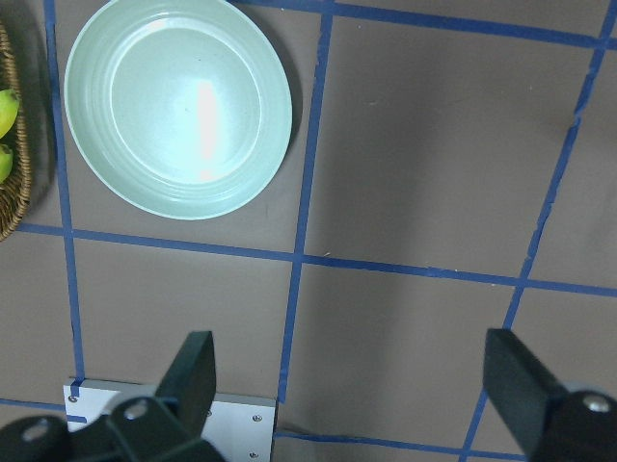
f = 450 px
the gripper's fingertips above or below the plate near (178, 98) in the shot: below
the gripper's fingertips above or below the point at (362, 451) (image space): above
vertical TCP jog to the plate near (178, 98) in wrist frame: up 10.3 centimeters
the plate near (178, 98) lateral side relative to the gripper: left
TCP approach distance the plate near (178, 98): 26.9 centimeters
